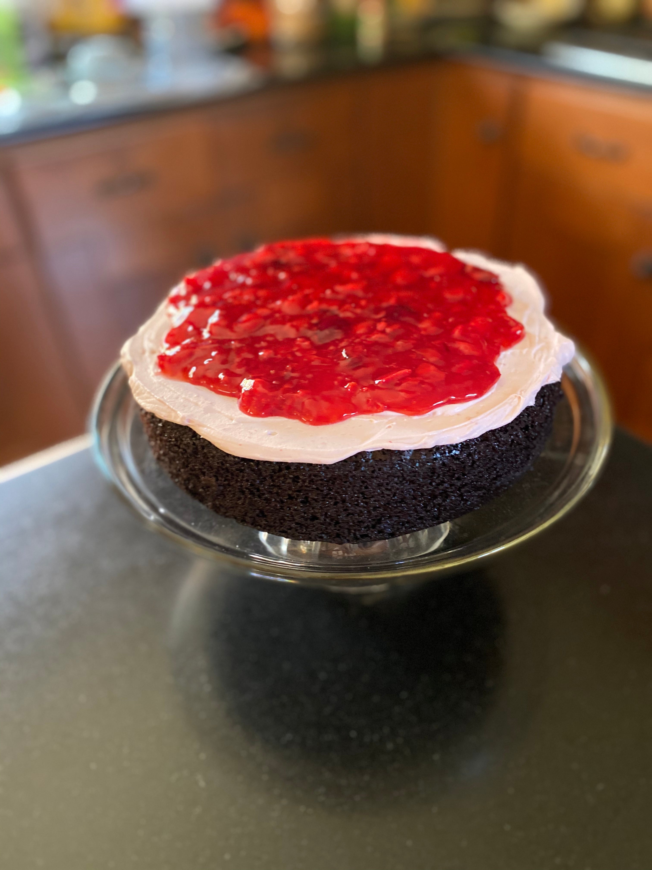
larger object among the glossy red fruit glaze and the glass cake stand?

glass cake stand

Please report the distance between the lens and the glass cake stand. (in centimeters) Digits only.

51.6

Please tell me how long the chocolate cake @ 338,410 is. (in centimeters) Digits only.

23.2

